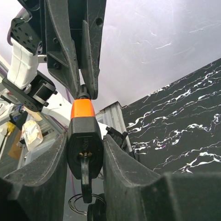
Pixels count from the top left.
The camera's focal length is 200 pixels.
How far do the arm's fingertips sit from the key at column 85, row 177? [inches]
About 1.5 in
